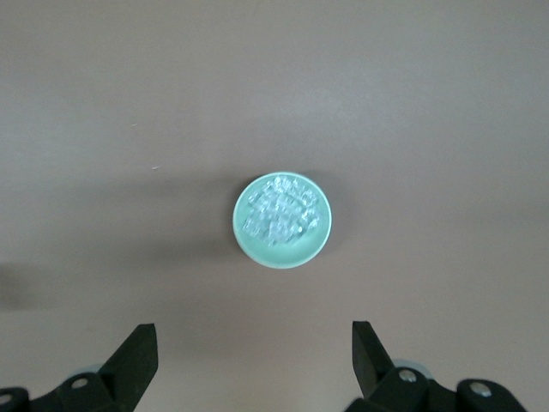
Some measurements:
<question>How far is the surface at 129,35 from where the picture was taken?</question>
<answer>18.0 inches</answer>
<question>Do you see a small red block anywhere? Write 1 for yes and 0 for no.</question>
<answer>0</answer>
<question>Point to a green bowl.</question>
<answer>319,244</answer>
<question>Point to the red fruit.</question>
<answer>not found</answer>
